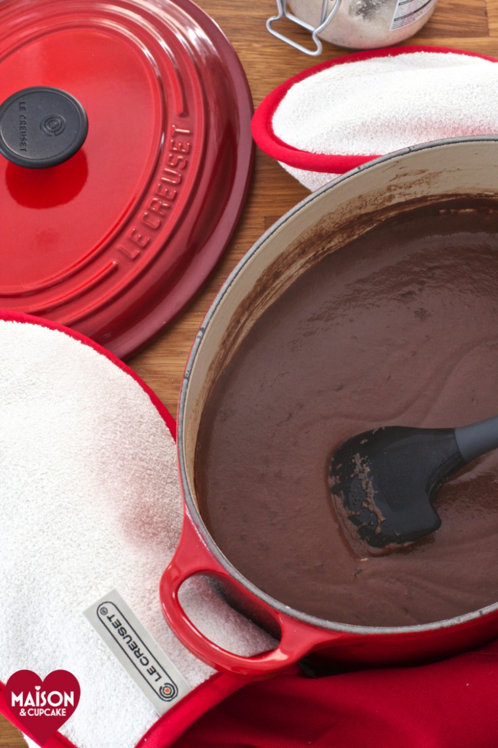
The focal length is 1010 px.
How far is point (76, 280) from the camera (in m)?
0.71
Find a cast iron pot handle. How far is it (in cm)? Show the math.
Position in the image: (208, 649)
Edge pixels: (166, 568), (292, 664)
Span in pixels = √((292 − 166)² + (664 − 568)²) = 158 px
Physical span ≈ 8.4 cm
Depth = focal length × physical span / span in pixels = 1010 × 8.4 / 158 = 53.7 cm
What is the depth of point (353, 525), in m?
0.61
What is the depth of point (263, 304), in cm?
65.1
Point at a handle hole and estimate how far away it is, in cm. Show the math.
Position in the image: (221, 616)
Edge pixels: (183, 581), (263, 651)
Span in pixels = √((263 − 183)² + (651 − 581)²) = 106 px
Physical span ≈ 6.4 cm
Depth = focal length × physical span / span in pixels = 1010 × 6.4 / 106 = 61.0 cm
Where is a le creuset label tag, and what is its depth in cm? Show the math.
Position in the image: (138, 652)
Edge pixels: (99, 600), (175, 703)
Span in pixels = √((175 − 99)² + (703 − 600)²) = 128 px
Physical span ≈ 7.7 cm
Depth = focal length × physical span / span in pixels = 1010 × 7.7 / 128 = 60.8 cm
